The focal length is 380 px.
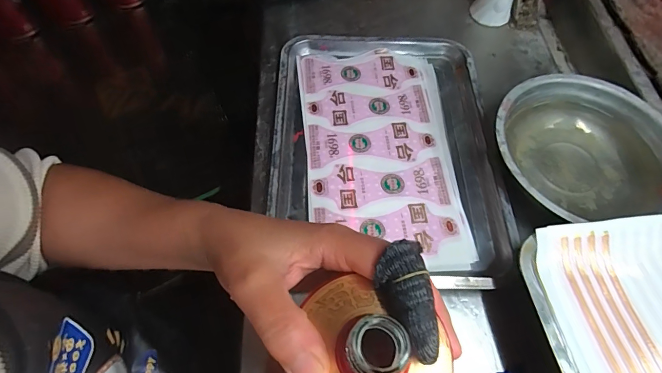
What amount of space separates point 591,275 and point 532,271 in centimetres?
6.0

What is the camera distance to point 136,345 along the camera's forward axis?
30.5 centimetres

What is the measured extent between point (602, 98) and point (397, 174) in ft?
0.85

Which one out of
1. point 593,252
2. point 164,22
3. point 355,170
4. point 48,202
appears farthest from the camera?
point 164,22

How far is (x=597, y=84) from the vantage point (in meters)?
0.45

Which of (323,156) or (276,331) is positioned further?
(323,156)

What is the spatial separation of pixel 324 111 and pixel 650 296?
0.37 metres

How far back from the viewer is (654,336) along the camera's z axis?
1.045ft

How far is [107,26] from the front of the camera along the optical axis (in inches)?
31.32

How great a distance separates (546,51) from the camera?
0.55m

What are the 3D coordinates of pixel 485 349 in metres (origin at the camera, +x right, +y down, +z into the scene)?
(0.144, 0.151, 0.351)

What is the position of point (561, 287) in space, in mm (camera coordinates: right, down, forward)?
(200, 88, 327)

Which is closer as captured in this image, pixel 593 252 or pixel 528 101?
pixel 593 252

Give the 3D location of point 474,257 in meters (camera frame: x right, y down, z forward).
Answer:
(0.146, 0.072, 0.385)

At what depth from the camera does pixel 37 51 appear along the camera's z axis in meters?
0.80

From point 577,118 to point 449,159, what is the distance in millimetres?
167

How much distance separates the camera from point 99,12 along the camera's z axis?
2.591 ft

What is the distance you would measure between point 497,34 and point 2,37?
0.94m

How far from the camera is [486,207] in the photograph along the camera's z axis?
0.41 meters

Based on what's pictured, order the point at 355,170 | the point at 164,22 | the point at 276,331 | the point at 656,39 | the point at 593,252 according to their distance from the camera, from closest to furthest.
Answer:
the point at 276,331, the point at 593,252, the point at 355,170, the point at 656,39, the point at 164,22

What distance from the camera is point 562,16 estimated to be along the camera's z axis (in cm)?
60.8

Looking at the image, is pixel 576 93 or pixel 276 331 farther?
pixel 576 93

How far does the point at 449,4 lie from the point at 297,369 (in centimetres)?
60.5
